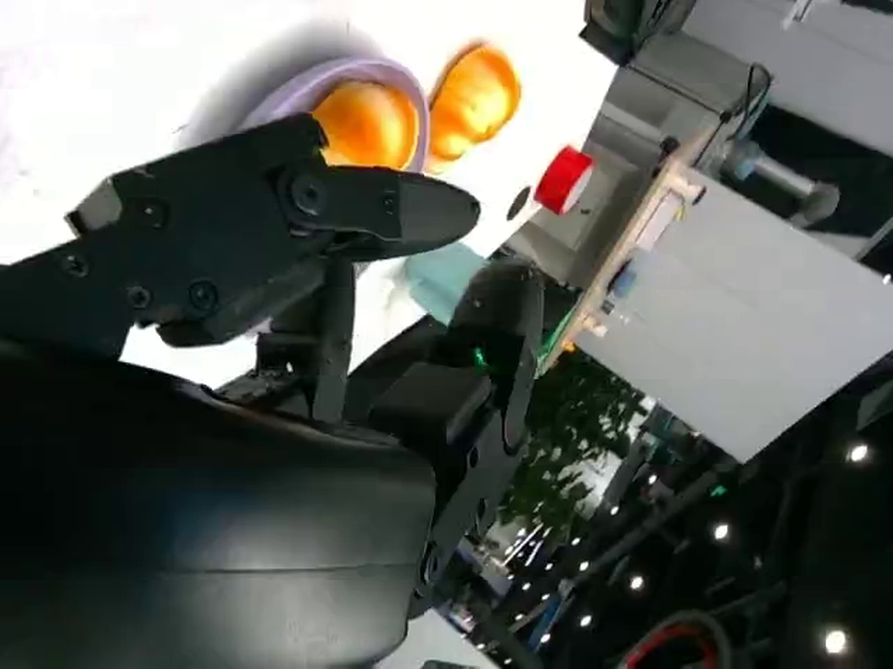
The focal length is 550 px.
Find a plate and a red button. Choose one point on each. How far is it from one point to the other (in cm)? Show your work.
Plate: at (349, 73), depth ~ 31.0 cm
Red button: at (564, 180), depth ~ 78.8 cm
Gap across the image ~ 23.8 cm
Depth gap = 78.8 - 31.0 = 47.8 cm
Total distance = sqrt(gap across the image**2 + depth gap**2) = sqrt(23.8**2 + 47.8**2) = 53.4 cm
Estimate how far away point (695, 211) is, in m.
2.079
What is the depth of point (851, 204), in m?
2.387
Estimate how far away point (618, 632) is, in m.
4.969
